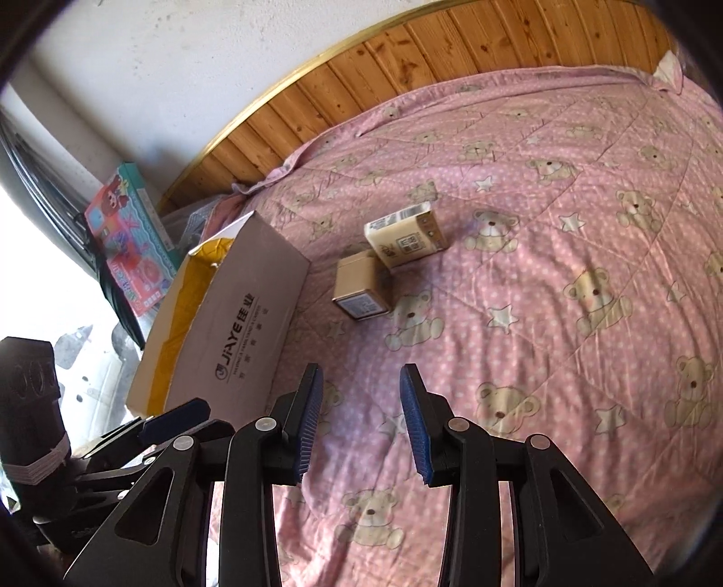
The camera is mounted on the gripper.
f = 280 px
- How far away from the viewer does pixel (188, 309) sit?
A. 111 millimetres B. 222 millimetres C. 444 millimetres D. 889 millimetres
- C.
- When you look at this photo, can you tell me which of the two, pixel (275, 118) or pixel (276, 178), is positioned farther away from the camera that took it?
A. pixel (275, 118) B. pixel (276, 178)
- B.
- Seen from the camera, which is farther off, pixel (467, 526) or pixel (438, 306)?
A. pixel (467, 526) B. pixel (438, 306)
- B.
